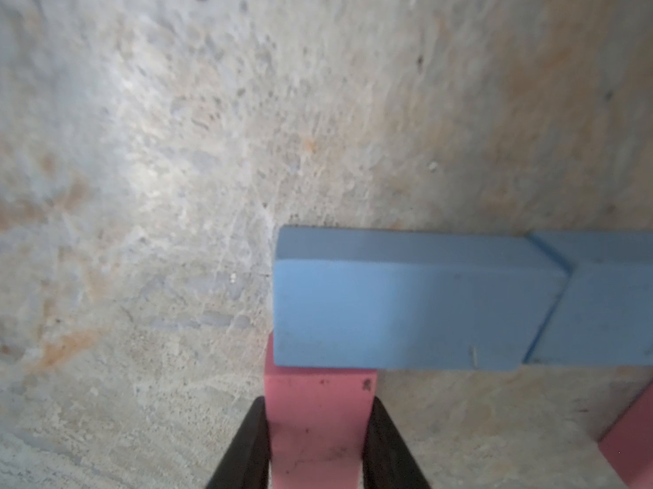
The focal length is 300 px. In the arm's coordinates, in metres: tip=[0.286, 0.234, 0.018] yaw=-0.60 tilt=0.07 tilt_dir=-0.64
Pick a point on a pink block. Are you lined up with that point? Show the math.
Pink block: at (318, 402)
Where the gripper would land: (315, 409)
Offset right in the picture ≈ 0.000 m
Offset up in the picture ≈ 0.019 m
Picture right, in the arm's axes = (cos(yaw), sin(yaw)) = (cos(-0.60), sin(-0.60)) = (0.825, -0.565)
Picture up, in the arm's axes = (-sin(yaw), cos(yaw)) = (0.565, 0.825)
Move = offset right * picture right + offset up * picture up = 0.000 * (0.825, -0.565) + 0.019 * (0.565, 0.825) = (0.011, 0.016) m
New position = tip + move = (0.286, 0.234) + (0.011, 0.016) = (0.297, 0.250) m
Length of the move = sqrt(0.011^2 + 0.016^2) = 0.019 m
Lined up (within 0.02 m)? 0.019 < 0.02, so yes
